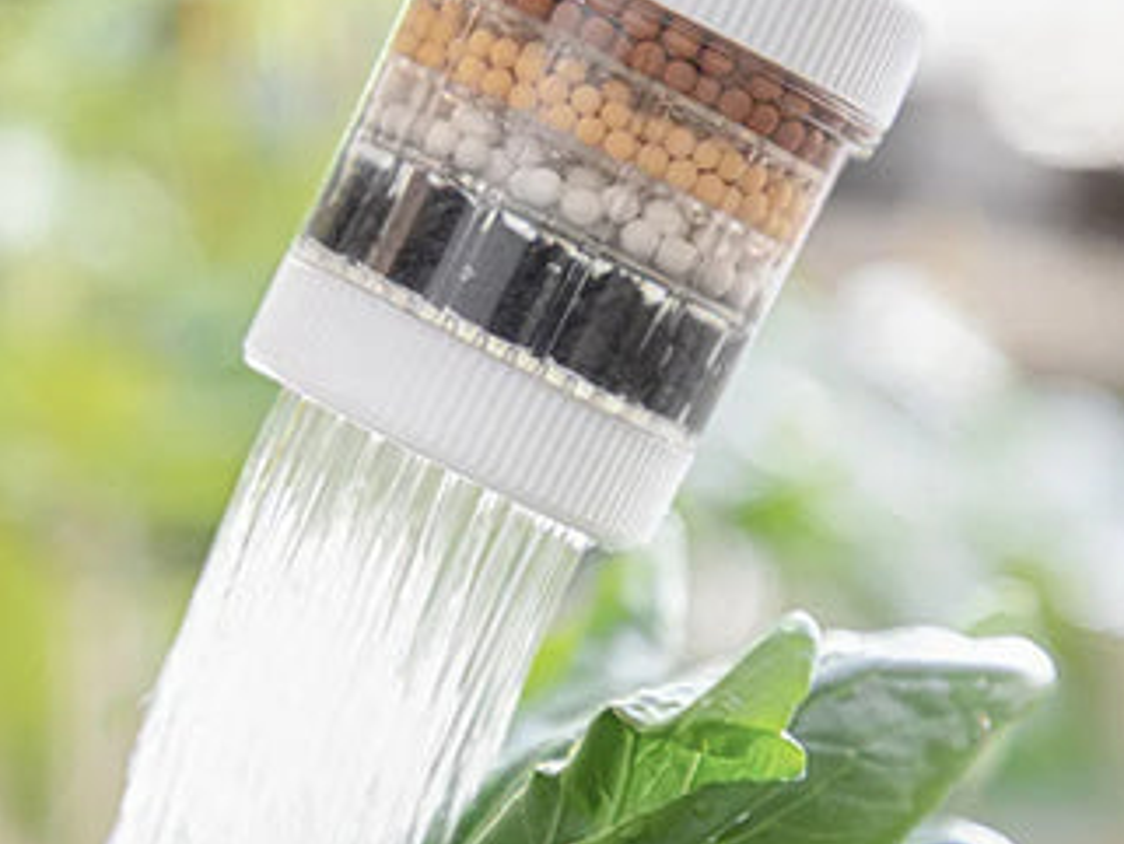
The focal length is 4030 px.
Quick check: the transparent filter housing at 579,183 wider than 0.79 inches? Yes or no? yes
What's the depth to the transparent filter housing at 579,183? 16.2 inches
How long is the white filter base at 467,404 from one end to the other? 1.8 inches
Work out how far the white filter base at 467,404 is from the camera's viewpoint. 16.1 inches
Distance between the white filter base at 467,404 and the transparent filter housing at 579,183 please 1.0 inches
